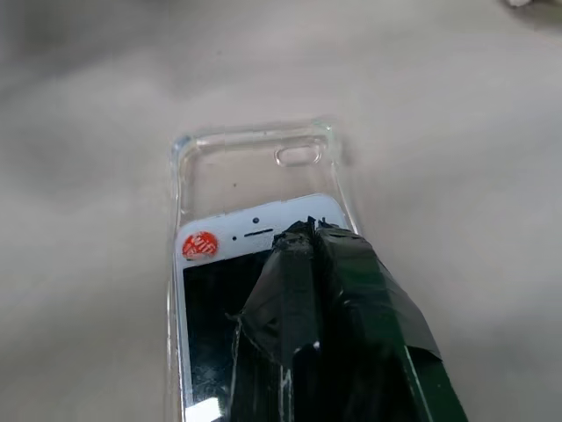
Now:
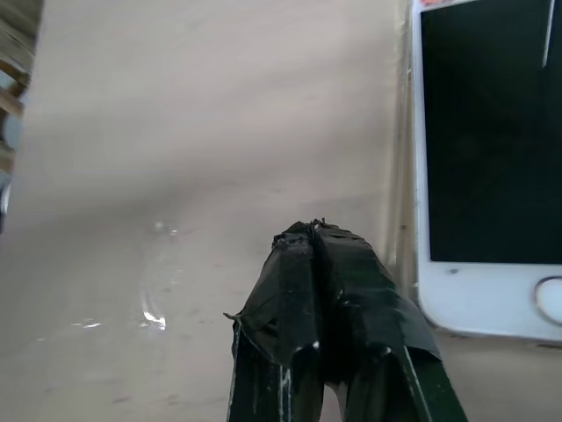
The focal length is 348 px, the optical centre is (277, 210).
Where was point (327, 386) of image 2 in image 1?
on the gripper
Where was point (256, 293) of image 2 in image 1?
on the gripper
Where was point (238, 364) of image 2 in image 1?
on the gripper
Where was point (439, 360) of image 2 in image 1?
on the gripper
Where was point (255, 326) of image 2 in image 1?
on the gripper
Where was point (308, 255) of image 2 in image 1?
on the gripper
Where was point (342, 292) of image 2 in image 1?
on the gripper
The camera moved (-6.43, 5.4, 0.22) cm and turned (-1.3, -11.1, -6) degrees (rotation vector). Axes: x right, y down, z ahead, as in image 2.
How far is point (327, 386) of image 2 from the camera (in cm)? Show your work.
Same point in image 1: it moves with the camera, so can't triangulate
Depth by eye ≈ 6.6 cm
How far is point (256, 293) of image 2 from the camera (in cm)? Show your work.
Same point in image 1: it moves with the camera, so can't triangulate
Depth by eye ≈ 6.7 cm
